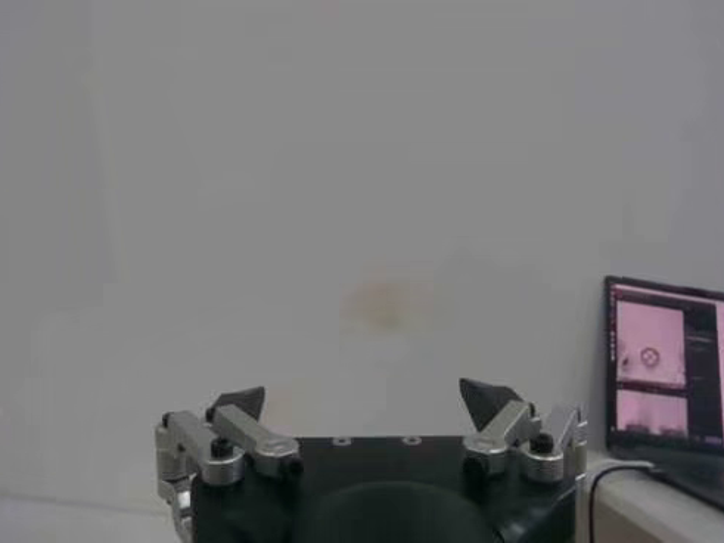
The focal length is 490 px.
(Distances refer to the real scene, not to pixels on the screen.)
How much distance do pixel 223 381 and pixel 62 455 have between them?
232 millimetres

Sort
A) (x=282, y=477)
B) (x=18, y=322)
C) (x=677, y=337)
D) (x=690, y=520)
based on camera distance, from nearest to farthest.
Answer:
(x=282, y=477) → (x=690, y=520) → (x=18, y=322) → (x=677, y=337)

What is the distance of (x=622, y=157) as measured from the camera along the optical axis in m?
0.770

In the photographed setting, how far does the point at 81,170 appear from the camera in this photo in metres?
0.682

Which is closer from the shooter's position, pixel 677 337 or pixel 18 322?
pixel 18 322

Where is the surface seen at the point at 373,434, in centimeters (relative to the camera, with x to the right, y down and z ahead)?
(1.6, 23.0, 68.4)

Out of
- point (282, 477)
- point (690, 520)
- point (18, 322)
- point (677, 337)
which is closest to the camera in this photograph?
point (282, 477)

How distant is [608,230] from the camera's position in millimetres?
757

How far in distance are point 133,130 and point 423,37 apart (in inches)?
17.56

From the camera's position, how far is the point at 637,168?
2.535 feet

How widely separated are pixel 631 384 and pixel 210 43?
0.779 m

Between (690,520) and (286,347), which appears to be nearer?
(690,520)

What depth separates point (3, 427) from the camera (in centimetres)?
62.1

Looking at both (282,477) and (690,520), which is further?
(690,520)

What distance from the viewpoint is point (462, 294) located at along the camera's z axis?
715 millimetres

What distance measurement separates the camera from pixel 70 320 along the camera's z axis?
65.8 cm

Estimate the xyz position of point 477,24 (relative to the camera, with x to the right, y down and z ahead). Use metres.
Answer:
(0.173, -0.374, 0.746)

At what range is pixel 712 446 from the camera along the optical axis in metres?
0.696

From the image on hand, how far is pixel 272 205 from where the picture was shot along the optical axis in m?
0.688

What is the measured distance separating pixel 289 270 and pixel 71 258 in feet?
1.017

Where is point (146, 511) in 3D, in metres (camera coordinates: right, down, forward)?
(-0.286, 0.317, 0.623)

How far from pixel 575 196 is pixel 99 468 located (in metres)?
0.785

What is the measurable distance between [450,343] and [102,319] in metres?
0.495
